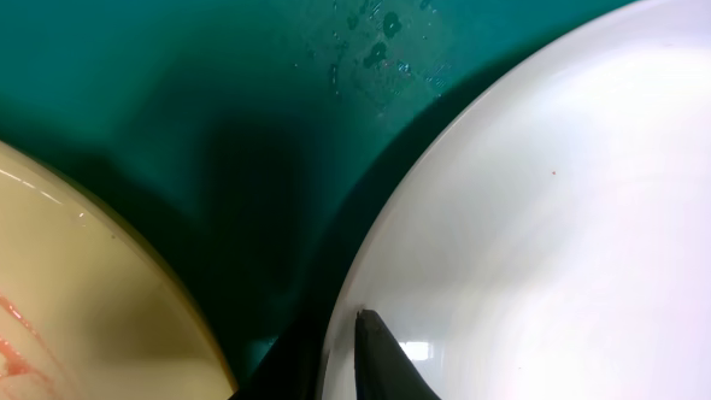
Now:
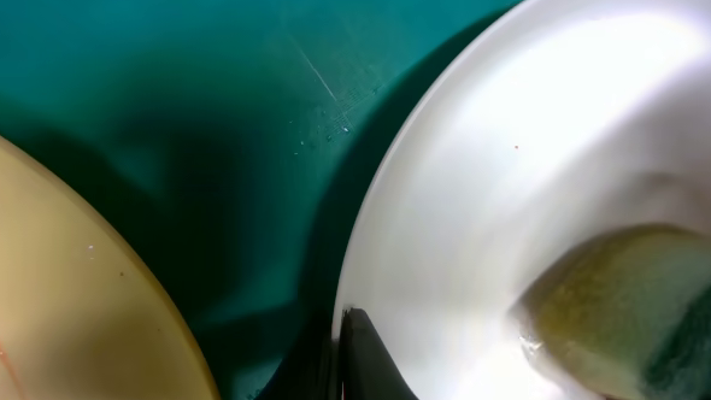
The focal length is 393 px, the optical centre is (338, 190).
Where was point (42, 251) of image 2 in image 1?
[44, 230]
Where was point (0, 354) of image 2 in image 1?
[32, 332]
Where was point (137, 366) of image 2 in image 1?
[160, 331]
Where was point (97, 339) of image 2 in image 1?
[115, 308]
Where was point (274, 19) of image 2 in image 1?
out of view
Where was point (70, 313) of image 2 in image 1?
[85, 287]
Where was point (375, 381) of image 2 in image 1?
on the gripper
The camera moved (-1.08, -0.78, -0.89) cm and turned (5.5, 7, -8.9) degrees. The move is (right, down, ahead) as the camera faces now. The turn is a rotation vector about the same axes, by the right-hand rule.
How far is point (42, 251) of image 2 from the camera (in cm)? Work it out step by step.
Match in image 1: (44, 230)
Lens distortion: small
Corrected for the turn = (44, 230) rotated by (-5.5, -7, 8.9) degrees = (-48, 219)
Disparity in x = -48 - 42 = -90 px
Pixels from centre = -48 - 338 = -386 px
Depth = (focal length * move right - pixels from centre * move ahead) / disparity = (393 * (-1.08) - (-386) * (-0.89)) / (-90) = (-424.44 - 343.54) / (-90) = -767.98 / (-90) = 8.5 cm
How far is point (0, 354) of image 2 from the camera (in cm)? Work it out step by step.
Match in image 1: (32, 332)
Lens distortion: small
Corrected for the turn = (32, 332) rotated by (-5.5, -7, 8.9) degrees = (-93, 334)
Disparity in x = -93 - 0 = -93 px
Pixels from centre = -93 - 338 = -431 px
Depth = (focal length * move right - pixels from centre * move ahead) / disparity = (393 * (-1.08) - (-431) * (-0.89)) / (-93) = (-424.44 - 383.59) / (-93) = -808.03 / (-93) = 8.7 cm
